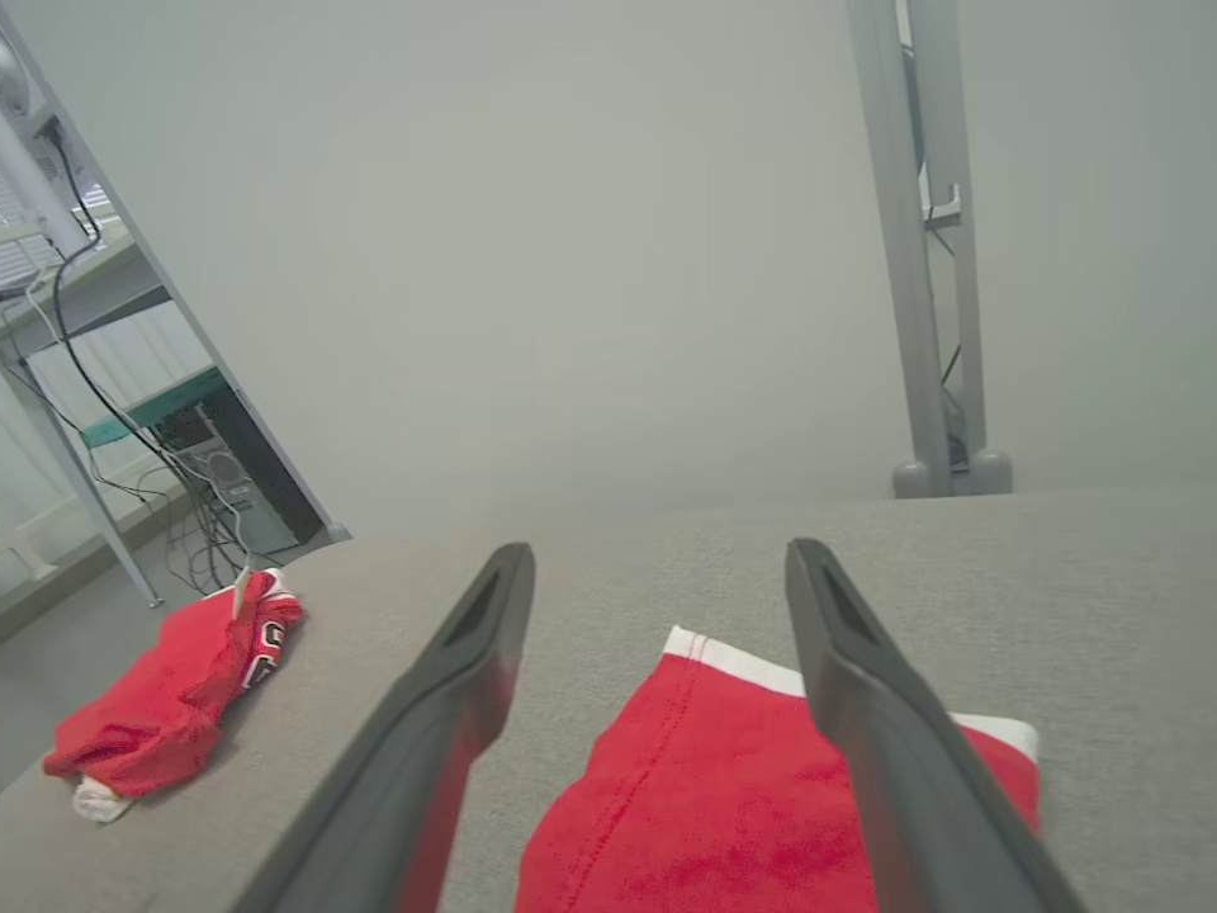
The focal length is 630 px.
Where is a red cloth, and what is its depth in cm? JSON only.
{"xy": [137, 739], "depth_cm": 36.5}
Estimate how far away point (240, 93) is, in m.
0.70
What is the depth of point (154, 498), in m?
1.93
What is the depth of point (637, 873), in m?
0.19
